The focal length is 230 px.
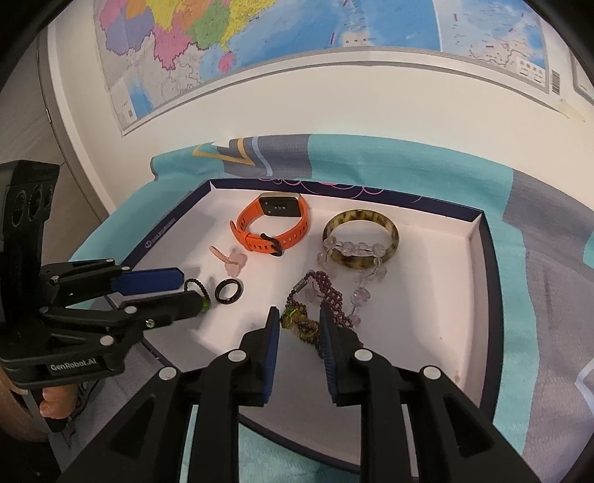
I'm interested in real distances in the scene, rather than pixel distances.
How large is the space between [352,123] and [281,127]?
103 mm

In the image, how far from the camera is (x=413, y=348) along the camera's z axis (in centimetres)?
11.4

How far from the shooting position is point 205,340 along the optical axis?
14.4cm

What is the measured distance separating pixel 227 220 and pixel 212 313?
0.112m

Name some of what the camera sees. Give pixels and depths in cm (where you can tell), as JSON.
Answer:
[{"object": "wall map", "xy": [259, 44]}, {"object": "tortoiseshell bangle", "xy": [362, 237]}, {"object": "purple bead strand", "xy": [326, 291]}, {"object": "orange watch band", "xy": [274, 227]}, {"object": "small pink charm", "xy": [231, 260], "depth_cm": 18.4}]

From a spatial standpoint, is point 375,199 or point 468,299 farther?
point 375,199

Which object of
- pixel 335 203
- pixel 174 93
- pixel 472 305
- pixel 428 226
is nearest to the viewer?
pixel 472 305

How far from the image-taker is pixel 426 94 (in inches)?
6.46

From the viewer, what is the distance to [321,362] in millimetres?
121

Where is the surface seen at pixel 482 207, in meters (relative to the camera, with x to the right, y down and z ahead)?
(0.207, -0.055, 0.189)

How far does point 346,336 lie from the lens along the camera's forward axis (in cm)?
9.3

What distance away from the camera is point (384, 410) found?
5.0 cm

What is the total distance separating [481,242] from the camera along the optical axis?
132 mm

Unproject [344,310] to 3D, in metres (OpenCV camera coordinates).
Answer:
(0.030, 0.034, 0.141)

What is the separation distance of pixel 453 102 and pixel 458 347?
230 mm

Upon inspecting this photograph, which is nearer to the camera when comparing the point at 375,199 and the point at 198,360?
the point at 198,360

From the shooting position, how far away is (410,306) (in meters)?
0.133

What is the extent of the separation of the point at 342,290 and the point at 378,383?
3.63 inches
